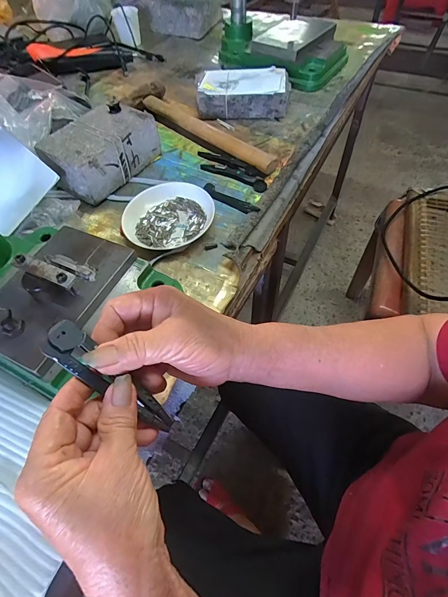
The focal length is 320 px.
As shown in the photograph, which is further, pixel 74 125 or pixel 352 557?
pixel 74 125

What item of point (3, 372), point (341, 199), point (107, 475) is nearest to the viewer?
point (107, 475)

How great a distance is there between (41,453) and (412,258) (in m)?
0.56

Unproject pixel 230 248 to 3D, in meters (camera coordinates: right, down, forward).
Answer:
(0.008, -0.062, 0.397)

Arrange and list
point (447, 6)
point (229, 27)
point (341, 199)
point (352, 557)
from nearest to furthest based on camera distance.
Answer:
point (352, 557)
point (229, 27)
point (341, 199)
point (447, 6)

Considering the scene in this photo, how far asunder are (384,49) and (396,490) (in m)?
0.75

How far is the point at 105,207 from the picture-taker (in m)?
0.46

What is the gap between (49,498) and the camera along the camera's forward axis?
0.16 meters

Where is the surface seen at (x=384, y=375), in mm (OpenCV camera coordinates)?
(134, 64, 271)

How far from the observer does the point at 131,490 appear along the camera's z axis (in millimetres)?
167

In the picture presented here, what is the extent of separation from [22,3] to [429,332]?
50.83 inches

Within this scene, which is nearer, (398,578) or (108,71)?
(398,578)

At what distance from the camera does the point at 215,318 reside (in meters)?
0.22

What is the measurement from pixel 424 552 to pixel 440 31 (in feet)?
7.21

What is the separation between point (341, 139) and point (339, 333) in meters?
1.10

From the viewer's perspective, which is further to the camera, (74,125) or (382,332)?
(74,125)

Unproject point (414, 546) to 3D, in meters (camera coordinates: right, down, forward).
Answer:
(0.123, 0.161, 0.210)

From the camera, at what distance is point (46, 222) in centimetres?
41.6

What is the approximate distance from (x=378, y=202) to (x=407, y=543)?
1157 millimetres

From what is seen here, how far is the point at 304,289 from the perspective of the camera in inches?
39.77

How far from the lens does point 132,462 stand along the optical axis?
0.18m

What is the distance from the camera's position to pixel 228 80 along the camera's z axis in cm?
54.5

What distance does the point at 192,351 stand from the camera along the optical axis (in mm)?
207
